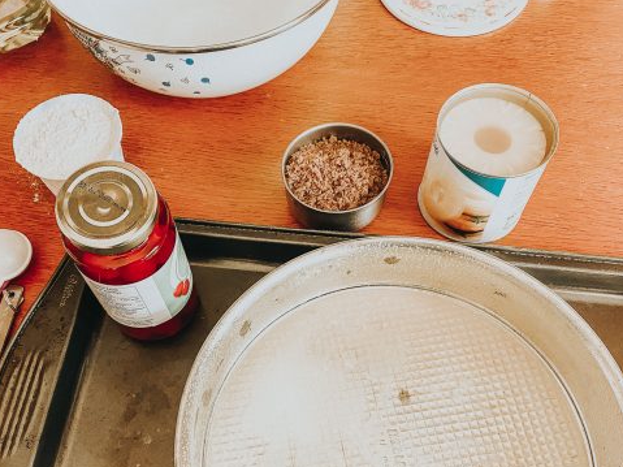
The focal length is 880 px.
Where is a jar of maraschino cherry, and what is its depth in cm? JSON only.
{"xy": [126, 249], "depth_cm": 50.4}
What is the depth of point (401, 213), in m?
0.639
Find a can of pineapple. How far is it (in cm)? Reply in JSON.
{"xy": [485, 161], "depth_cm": 57.4}
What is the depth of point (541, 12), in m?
0.711
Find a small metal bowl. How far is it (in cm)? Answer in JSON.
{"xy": [337, 216], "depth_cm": 60.0}
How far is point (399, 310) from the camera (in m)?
0.587
